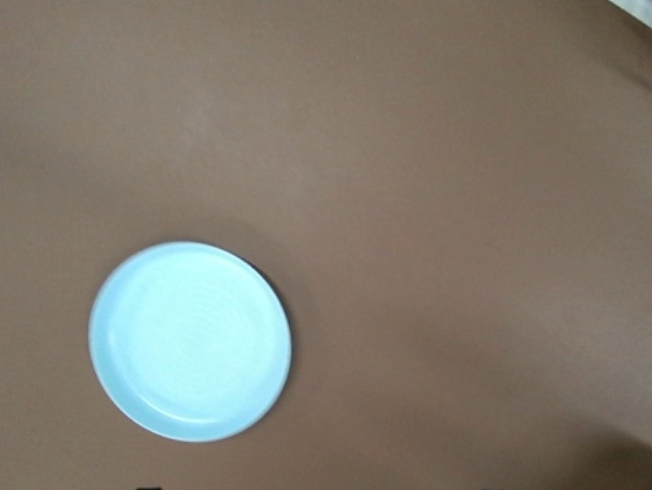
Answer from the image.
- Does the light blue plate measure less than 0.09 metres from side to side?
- no
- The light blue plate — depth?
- It's roughly 0.502 metres from the lens.
